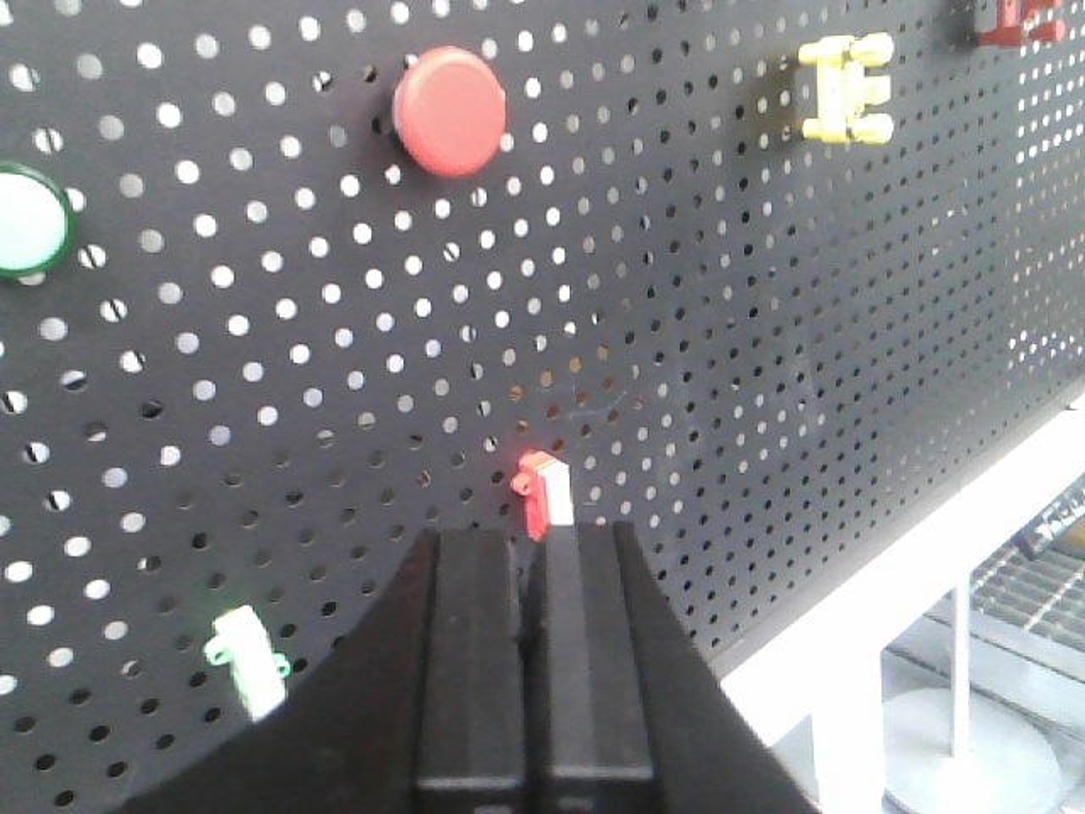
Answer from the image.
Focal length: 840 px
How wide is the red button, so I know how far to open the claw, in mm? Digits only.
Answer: 37
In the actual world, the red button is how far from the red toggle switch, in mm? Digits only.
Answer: 149
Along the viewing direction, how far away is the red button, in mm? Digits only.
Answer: 258
